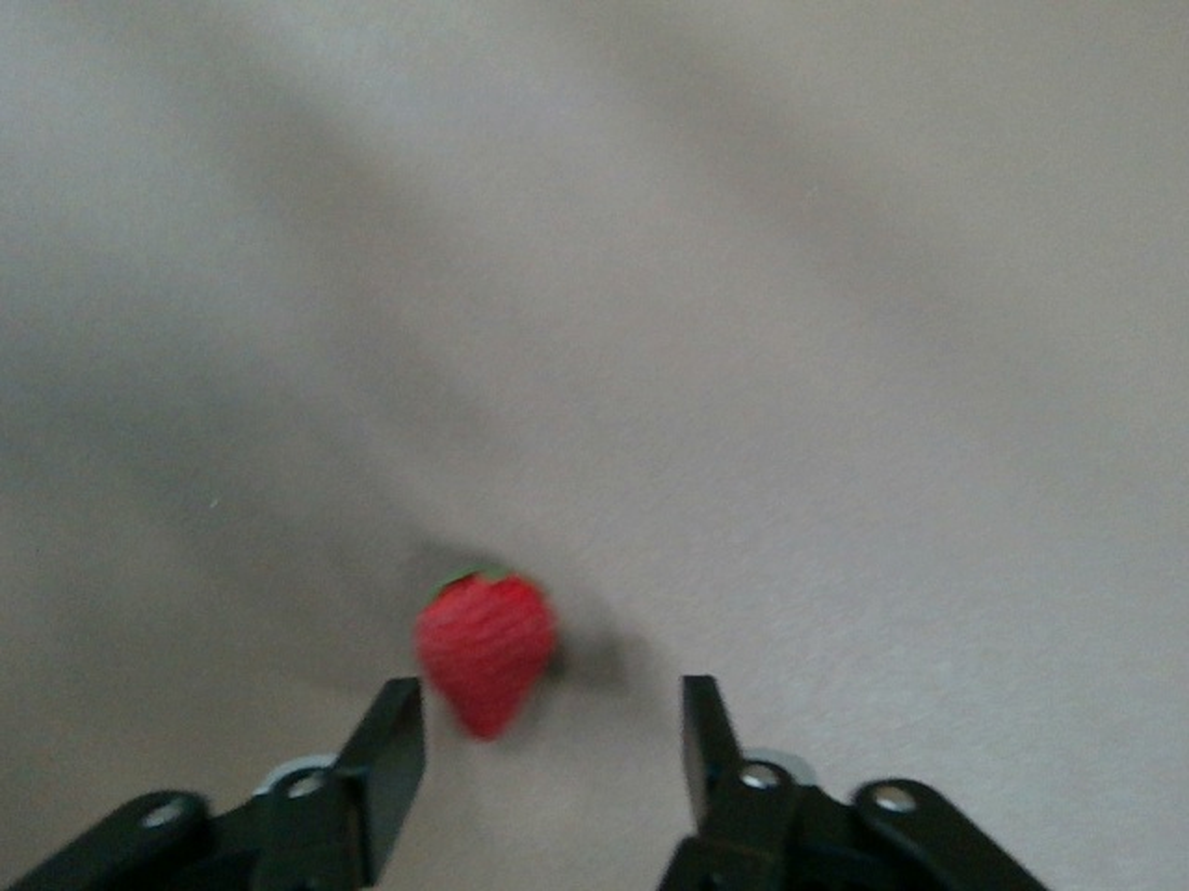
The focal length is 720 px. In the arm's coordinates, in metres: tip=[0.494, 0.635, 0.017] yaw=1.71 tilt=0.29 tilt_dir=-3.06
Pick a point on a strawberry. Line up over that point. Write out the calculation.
Strawberry: pixel (487, 650)
Spot straight below the gripper: (554, 697)
Offset right in the image ≈ -0.014 m
Offset up in the image ≈ 0.013 m
Image right, in the arm's axes = (cos(yaw), sin(yaw)) = (cos(1.71), sin(1.71)) = (-0.139, 0.990)
Image up, in the arm's axes = (-sin(yaw), cos(yaw)) = (-0.990, -0.139)
Move = offset right * image right + offset up * image up = -0.014 * (-0.139, 0.990) + 0.013 * (-0.990, -0.139) = (-0.011, -0.016) m
New position = tip + move = (0.494, 0.635) + (-0.011, -0.016) = (0.483, 0.619) m
Length of the move = sqrt((-0.011)^2 + (-0.016)^2) = 0.019 m
Lined up to begin with (within 0.02 m)? 0.019 < 0.02, so yes
